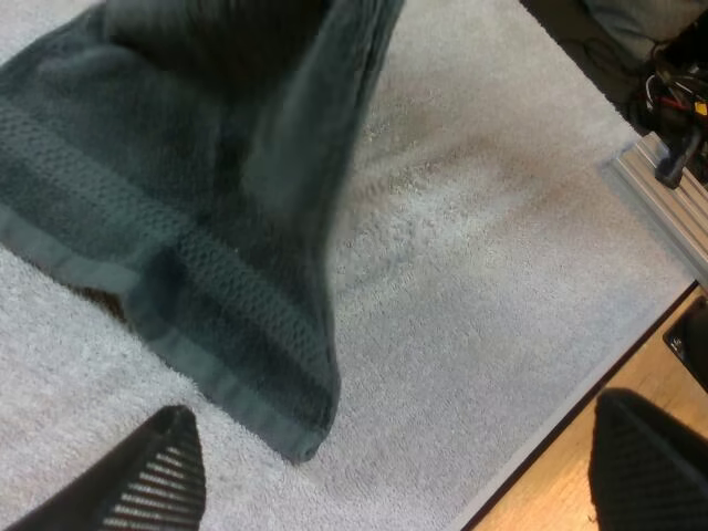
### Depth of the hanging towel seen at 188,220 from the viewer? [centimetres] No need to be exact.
38 centimetres

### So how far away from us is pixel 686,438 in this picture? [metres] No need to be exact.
0.08 metres

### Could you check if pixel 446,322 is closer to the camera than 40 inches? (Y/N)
Y

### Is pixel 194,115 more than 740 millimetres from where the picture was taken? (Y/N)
N

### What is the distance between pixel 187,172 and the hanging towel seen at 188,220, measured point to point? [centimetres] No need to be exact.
3 centimetres

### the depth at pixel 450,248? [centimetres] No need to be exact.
47 centimetres

